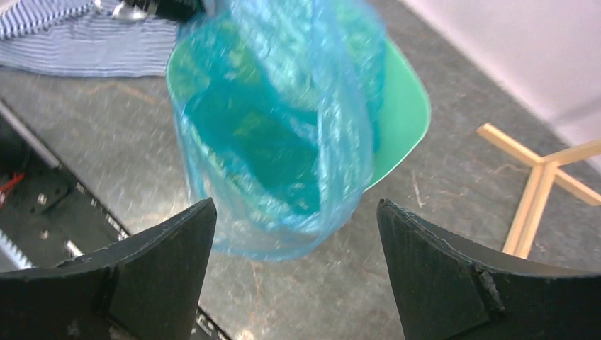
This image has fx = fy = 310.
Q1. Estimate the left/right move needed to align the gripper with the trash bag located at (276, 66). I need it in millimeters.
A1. Left 16 millimeters

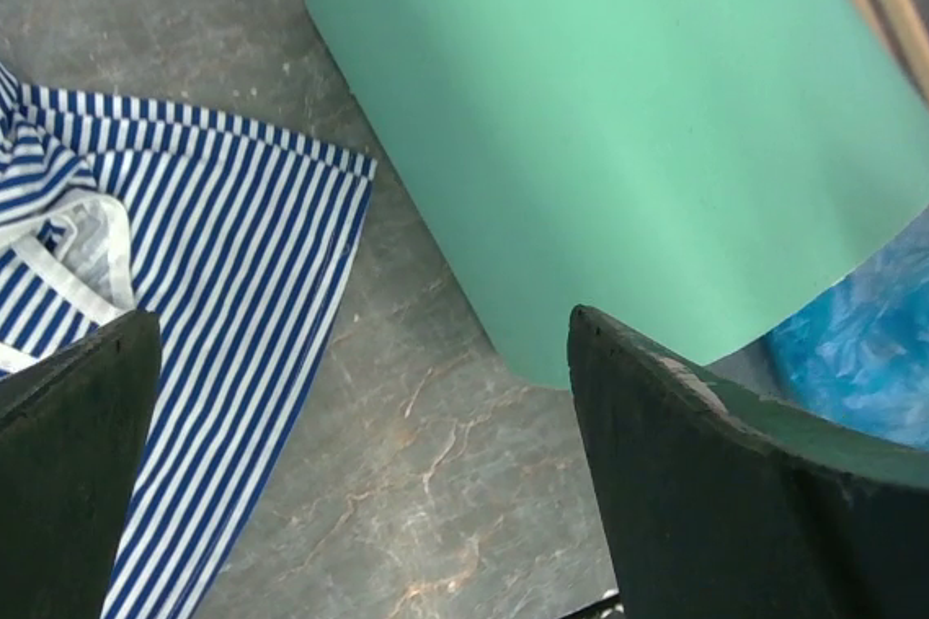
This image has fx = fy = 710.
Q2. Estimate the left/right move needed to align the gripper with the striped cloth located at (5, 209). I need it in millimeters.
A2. Left 170 millimeters

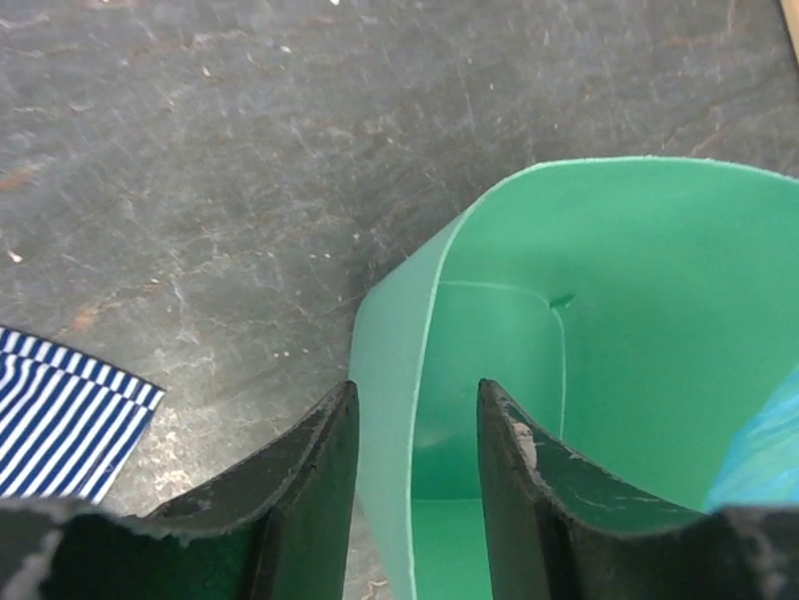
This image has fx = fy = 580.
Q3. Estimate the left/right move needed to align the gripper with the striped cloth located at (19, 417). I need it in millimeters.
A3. Left 254 millimeters

